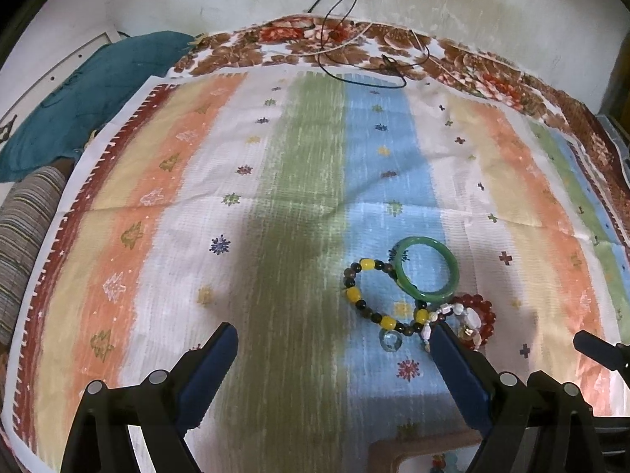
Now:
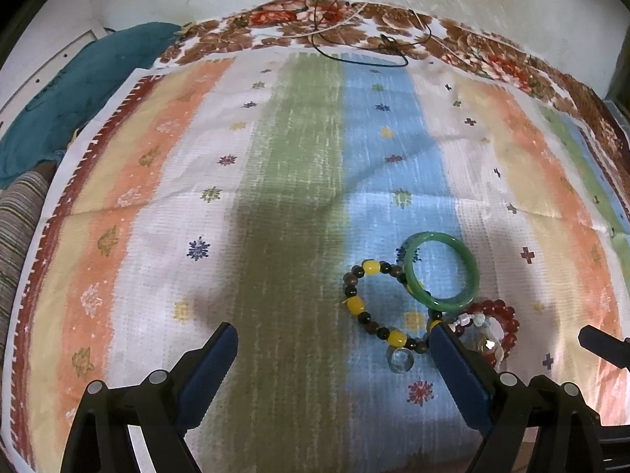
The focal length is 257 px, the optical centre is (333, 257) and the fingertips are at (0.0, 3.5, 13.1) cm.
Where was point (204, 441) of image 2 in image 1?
[220, 408]
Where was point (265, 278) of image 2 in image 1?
[278, 270]
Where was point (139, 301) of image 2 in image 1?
[164, 288]
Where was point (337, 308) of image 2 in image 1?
[338, 296]
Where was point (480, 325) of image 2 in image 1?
[459, 314]
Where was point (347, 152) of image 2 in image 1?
[348, 168]
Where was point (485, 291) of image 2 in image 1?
[465, 287]
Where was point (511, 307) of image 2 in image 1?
[488, 301]
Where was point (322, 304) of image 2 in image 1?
[326, 292]
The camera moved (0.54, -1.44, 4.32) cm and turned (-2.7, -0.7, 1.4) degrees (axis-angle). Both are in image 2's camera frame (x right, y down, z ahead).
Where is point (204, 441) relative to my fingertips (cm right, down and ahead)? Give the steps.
Same point in image 1: (220, 408)
Lens distortion: too large to triangulate
Depth by eye ≈ 13.5 cm
Right of the camera ≈ -9.5 cm
Down from the camera ≈ 13.6 cm
From the fingertips = (right, down, depth) - fingertips = (-9.5, 13.6, 13.5) - (0.0, 3.5, 13.1) = (-9.5, 10.1, 0.4) cm
Between the fingers? no
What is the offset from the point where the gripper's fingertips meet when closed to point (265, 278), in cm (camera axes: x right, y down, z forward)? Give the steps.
Same point in image 1: (278, 270)
Lens distortion: small
With the camera's turn undone = (278, 270) rotated by (2.7, 0.7, -1.4) degrees = (282, 259)
Disparity in y = 259 - 278 = -19 px
Pixels from centre = 259 - 257 = 2 px
Depth = (focal length * move down - pixels from centre * move ahead) / disparity = (257 * (-1.44) - 2 * 4.32) / (-19) = (-370.08 - 8.64) / (-19) = -378.72 / (-19) = 19.9 cm
Right of the camera ≈ -5.4 cm
Down from the camera ≈ 1.7 cm
From the fingertips = (right, down, depth) - fingertips = (-5.4, 1.7, 19.9) - (0.0, 3.5, 13.1) = (-5.4, -1.8, 6.8) cm
Between the fingers? no
